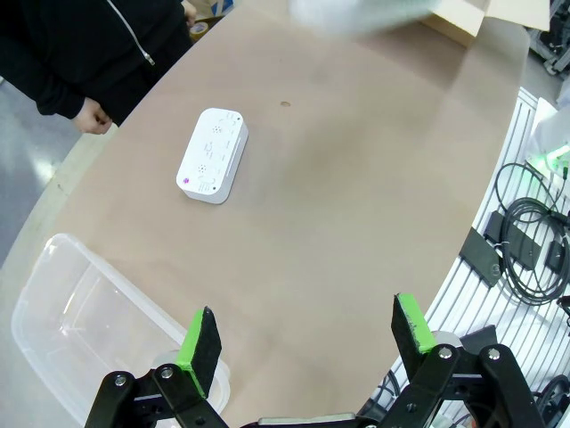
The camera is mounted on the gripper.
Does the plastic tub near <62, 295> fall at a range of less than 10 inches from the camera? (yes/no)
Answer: No
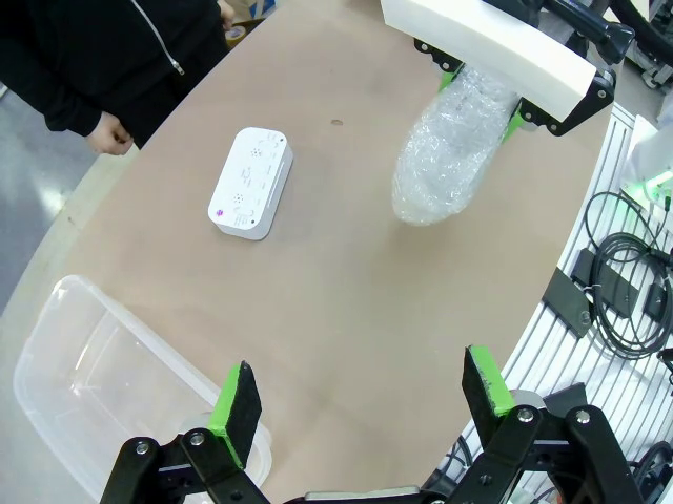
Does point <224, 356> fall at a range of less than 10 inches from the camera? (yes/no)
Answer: No
